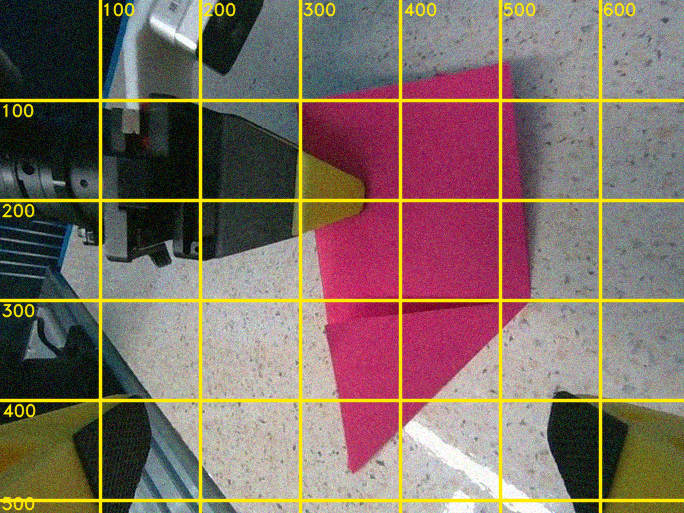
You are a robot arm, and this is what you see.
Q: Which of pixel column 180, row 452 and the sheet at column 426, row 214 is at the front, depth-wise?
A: The sheet at column 426, row 214.
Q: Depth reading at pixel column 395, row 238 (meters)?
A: About 0.199 metres.
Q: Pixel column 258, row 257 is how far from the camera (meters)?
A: About 0.307 metres.
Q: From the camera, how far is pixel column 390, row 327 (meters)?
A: About 0.200 metres.
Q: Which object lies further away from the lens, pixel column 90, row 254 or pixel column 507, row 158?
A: Pixel column 90, row 254.
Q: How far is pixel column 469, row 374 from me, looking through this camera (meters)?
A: About 0.189 metres.
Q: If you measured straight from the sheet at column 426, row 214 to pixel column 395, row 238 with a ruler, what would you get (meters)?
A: About 0.018 metres.
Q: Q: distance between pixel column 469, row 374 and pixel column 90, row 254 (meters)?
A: About 0.551 metres.
